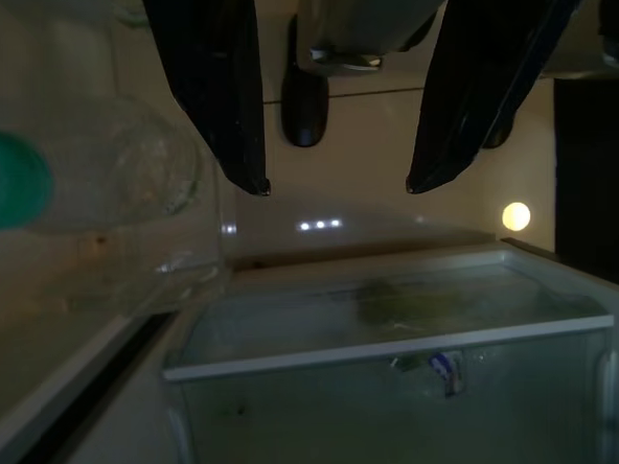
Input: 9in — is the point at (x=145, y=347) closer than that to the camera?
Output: No
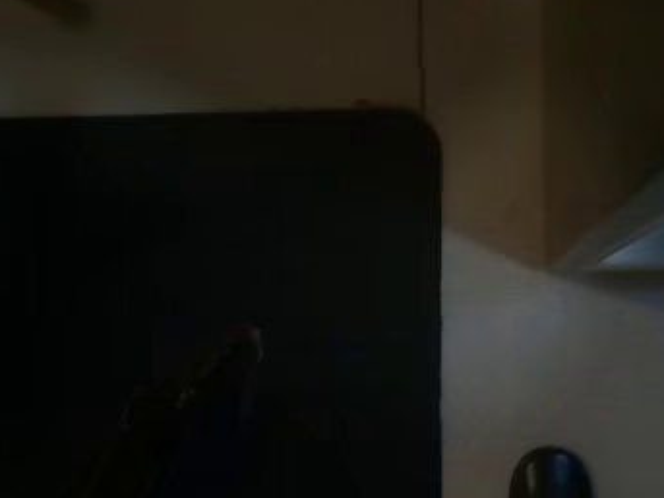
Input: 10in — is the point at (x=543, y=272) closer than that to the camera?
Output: No
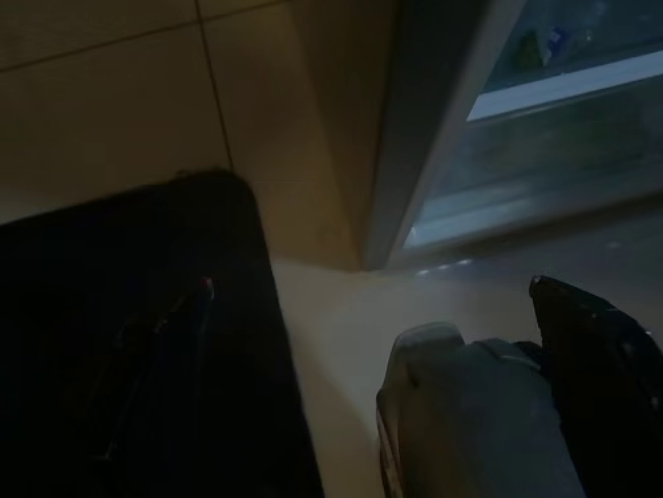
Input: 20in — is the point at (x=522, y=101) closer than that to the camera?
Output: Yes
